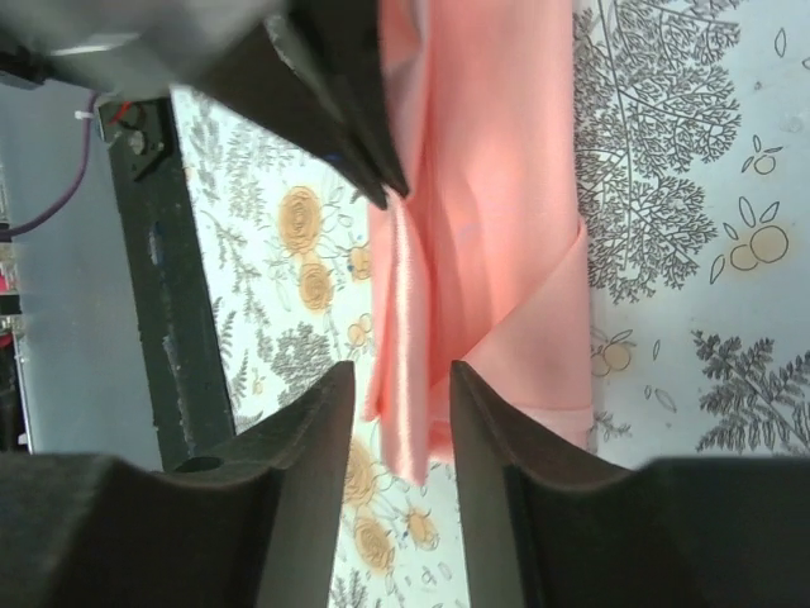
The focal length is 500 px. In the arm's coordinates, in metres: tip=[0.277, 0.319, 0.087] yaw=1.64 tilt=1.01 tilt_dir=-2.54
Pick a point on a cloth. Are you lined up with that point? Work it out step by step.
Cloth: pixel (479, 259)
Going straight down, the gripper lands at: (490, 354)
Offset right in the picture ≈ -0.015 m
Offset up in the picture ≈ 0.038 m
Picture right, in the arm's axes = (cos(yaw), sin(yaw)) = (cos(1.64), sin(1.64)) = (-0.069, 0.998)
Picture up, in the arm's axes = (-sin(yaw), cos(yaw)) = (-0.998, -0.069)
Move = offset right × picture right + offset up × picture up = -0.015 × (-0.069, 0.998) + 0.038 × (-0.998, -0.069) = (-0.037, -0.018) m
Target = tip + move = (0.277, 0.319) + (-0.037, -0.018) = (0.240, 0.301) m
Length of the move = √((-0.037)² + (-0.018)²) = 0.041 m
Lined up (within 0.02 m)? 0.041 ≥ 0.02, so no
